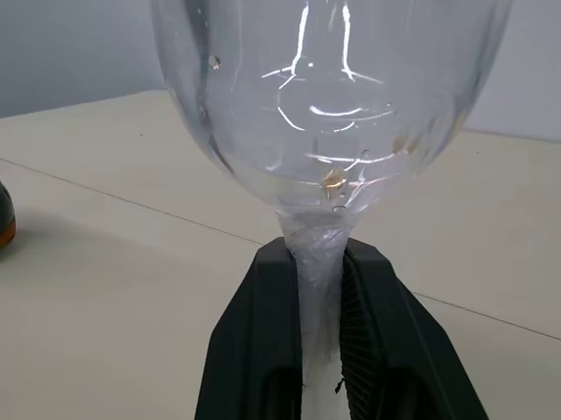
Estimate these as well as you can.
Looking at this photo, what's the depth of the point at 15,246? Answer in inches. Depth: 10.0 in.
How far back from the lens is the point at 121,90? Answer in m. That's 0.814 m.
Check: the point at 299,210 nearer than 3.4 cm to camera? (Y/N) N
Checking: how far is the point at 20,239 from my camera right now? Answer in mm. About 261 mm from the camera.
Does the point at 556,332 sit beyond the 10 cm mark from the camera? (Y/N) Y
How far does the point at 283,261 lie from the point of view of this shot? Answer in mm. I'd say 76 mm.
